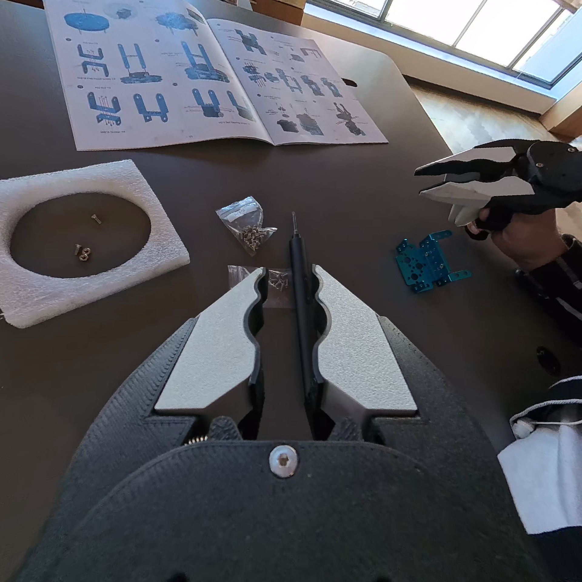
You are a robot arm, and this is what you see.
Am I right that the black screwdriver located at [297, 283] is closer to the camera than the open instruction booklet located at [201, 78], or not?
Yep.
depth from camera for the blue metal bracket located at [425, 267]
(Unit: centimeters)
28.3 centimeters.
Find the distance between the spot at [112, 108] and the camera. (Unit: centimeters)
25.9 centimeters.
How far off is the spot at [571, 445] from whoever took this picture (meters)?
0.191 meters.
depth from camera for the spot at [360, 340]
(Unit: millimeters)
84 millimeters.
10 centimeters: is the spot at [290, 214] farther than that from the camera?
Yep.
